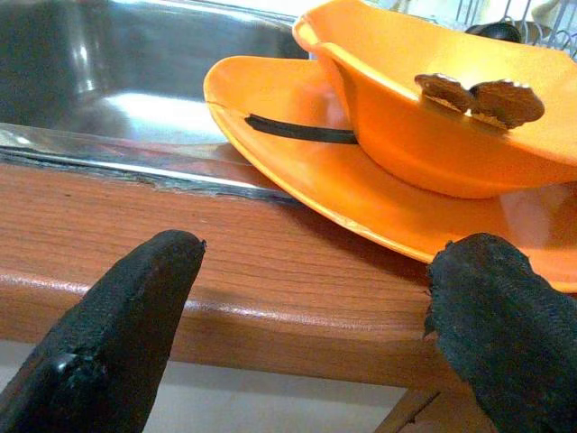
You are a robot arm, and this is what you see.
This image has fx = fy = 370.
What's the camera depth reading for the orange plate at (297, 181) (m)? Roughly is fine. Reply in plain English. -> The distance between the camera and the orange plate at (297, 181) comes out to 0.16 m.
is point (399, 288) closer than 0.08 m to the camera -> No.
Figure out whether point (233, 112) or point (475, 172) is nearer the camera. Reply in plain English. -> Of point (475, 172) and point (233, 112), the camera is closer to point (475, 172).
